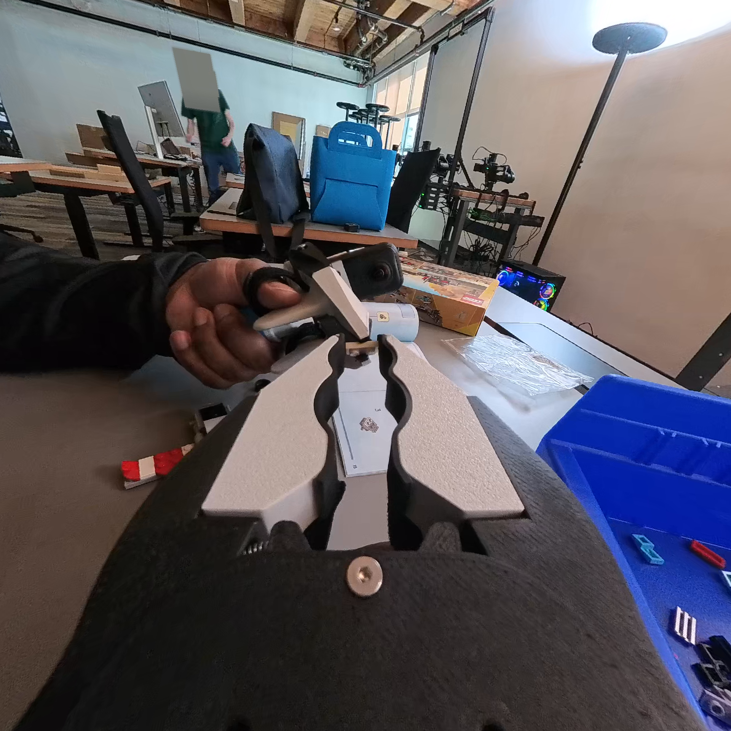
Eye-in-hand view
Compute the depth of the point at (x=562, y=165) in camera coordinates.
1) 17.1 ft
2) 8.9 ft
2)
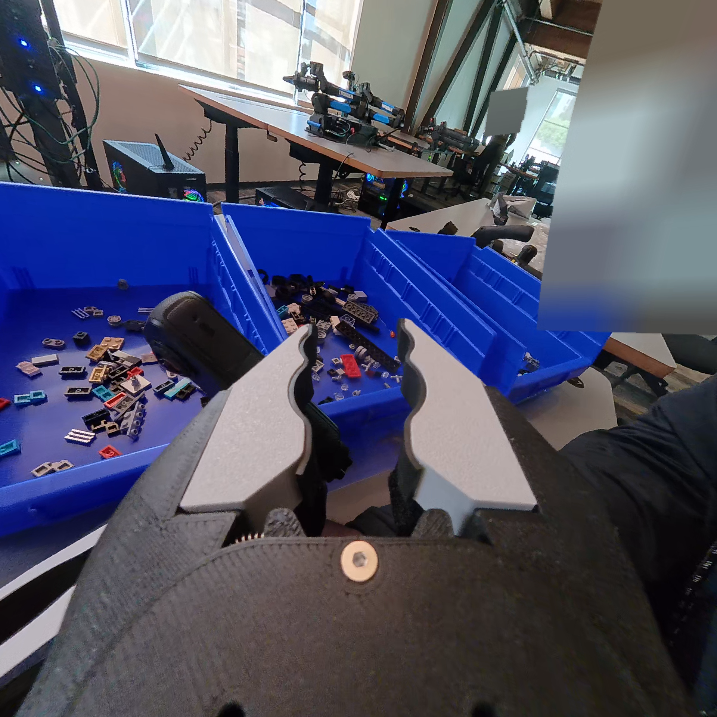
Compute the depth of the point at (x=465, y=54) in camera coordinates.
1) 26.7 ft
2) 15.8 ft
2)
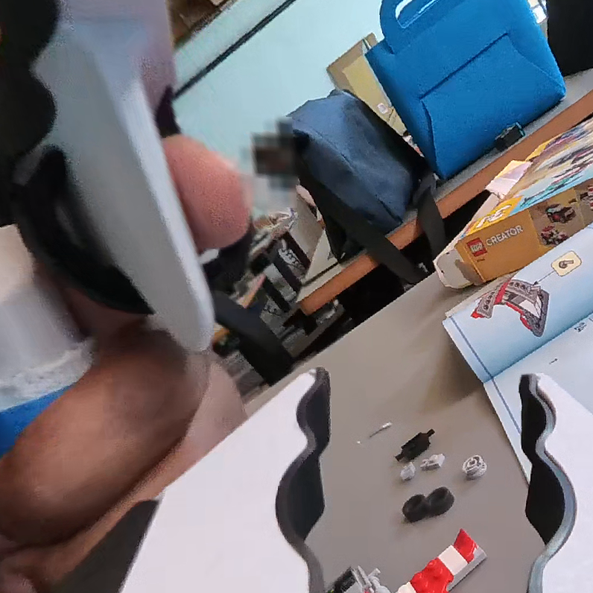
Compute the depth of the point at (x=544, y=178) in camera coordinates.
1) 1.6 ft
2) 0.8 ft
1)
